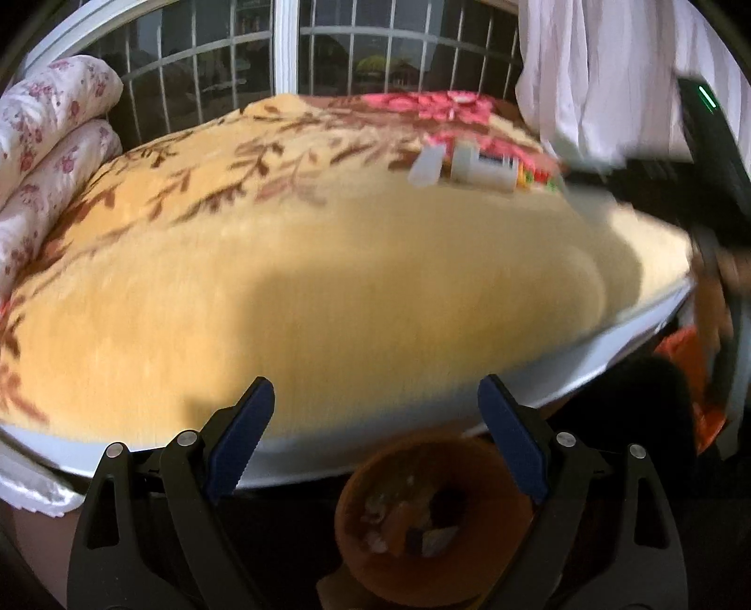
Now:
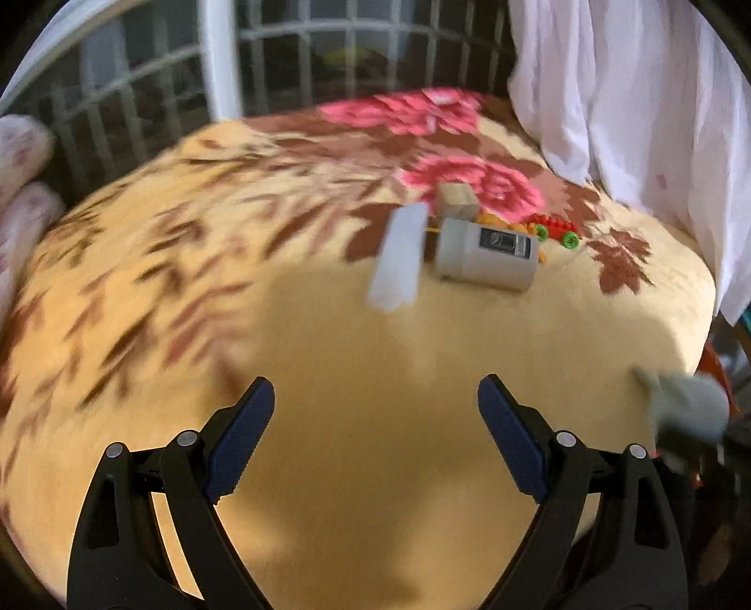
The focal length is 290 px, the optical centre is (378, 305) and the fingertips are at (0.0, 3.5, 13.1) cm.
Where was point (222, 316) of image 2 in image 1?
[301, 185]
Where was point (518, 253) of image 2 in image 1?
[505, 165]
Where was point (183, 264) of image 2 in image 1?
[267, 162]
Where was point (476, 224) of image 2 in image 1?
[477, 150]
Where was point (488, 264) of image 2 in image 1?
[485, 172]
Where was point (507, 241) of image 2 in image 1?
[497, 159]
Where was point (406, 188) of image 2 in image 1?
[431, 144]
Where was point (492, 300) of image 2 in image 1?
[489, 194]
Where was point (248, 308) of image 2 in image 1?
[321, 182]
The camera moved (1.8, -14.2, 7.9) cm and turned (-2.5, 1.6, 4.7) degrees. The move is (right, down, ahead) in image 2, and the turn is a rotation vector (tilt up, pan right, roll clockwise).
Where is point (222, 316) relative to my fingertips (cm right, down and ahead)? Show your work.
Same point in image 1: (301, 185)
Lens distortion: too large to triangulate
Depth by eye: about 19.7 cm
Right of the camera: about -11.8 cm
Down from the camera: about 0.8 cm
From the fingertips = (right, down, depth) - fingertips = (-11.8, 0.8, 19.7) - (0.0, 3.5, 13.1) = (-11.8, -2.7, 6.6) cm
Between the fingers? no
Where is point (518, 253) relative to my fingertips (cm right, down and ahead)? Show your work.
Same point in image 1: (505, 165)
Lens distortion: too large to triangulate
Depth by eye: about 19.2 cm
Right of the camera: about 10.3 cm
Down from the camera: about -3.9 cm
From the fingertips = (right, down, depth) - fingertips = (10.3, -3.9, 19.2) - (0.0, 3.5, 13.1) = (10.3, -7.4, 6.1) cm
Between the fingers? no
